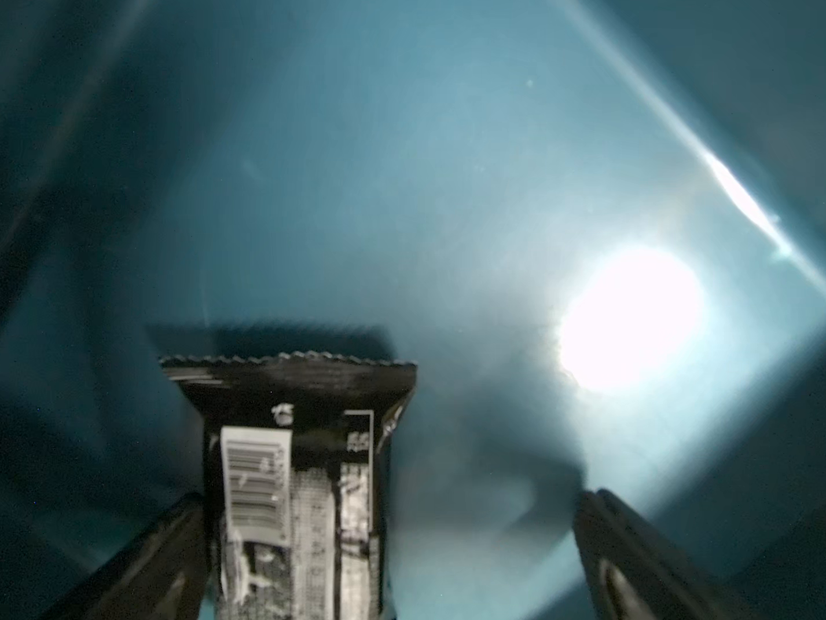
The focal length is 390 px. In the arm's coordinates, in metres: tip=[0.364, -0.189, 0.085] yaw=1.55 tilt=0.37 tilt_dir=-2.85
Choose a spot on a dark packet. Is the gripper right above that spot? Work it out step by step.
Dark packet: pixel (300, 412)
Spot straight below the gripper: (394, 507)
Offset right in the image: about -0.021 m
Offset up in the image: about 0.026 m
Image right, in the arm's axes = (cos(yaw), sin(yaw)) = (cos(1.55), sin(1.55)) = (0.021, 1.000)
Image up, in the arm's axes = (-sin(yaw), cos(yaw)) = (-1.000, 0.021)
Move = offset right * image right + offset up * image up = -0.021 * (0.021, 1.000) + 0.026 * (-1.000, 0.021) = (-0.026, -0.020) m
Goal = tip + move = (0.364, -0.189) + (-0.026, -0.020) = (0.338, -0.209) m
Distance to move = sqrt((-0.026)^2 + (-0.020)^2) = 0.033 m
Lined up (within 0.02 m)? 0.033 >= 0.02, so no
